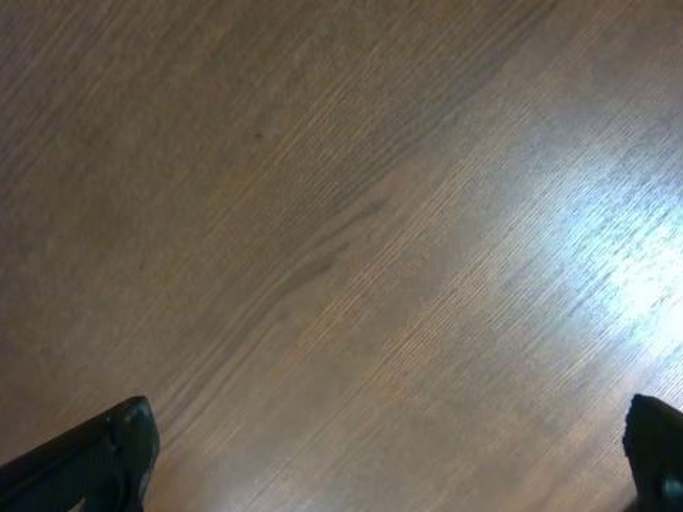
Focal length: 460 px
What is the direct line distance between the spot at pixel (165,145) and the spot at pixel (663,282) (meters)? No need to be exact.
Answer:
Roughly 0.34 meters
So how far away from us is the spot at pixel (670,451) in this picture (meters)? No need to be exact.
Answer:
Roughly 0.08 meters
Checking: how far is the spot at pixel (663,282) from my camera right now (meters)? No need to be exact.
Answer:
Roughly 0.31 meters
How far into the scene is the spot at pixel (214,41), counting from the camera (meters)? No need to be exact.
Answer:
Roughly 0.27 meters
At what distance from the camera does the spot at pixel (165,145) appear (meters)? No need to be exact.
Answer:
Roughly 0.28 meters
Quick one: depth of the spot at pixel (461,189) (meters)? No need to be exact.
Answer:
Roughly 0.29 meters
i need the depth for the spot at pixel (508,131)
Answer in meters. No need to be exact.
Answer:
Roughly 0.28 meters
